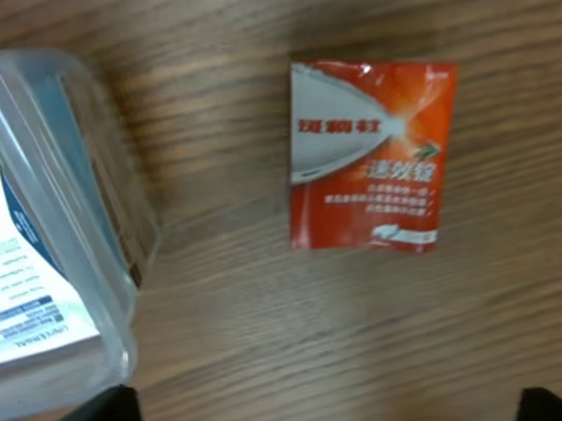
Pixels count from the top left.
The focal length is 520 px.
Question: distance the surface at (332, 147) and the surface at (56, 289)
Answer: The vector from the surface at (332, 147) to the surface at (56, 289) has a length of 127mm.

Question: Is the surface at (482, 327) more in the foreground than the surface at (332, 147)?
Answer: No

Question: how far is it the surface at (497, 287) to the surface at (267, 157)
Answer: The Euclidean distance from the surface at (497, 287) to the surface at (267, 157) measures 150mm.

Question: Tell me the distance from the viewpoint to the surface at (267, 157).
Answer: In camera coordinates, the surface at (267, 157) has a depth of 262mm.

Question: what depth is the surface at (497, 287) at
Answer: The surface at (497, 287) sits 285mm from the camera.

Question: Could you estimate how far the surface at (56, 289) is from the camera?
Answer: Looking through the camera, the surface at (56, 289) is about 211mm away.

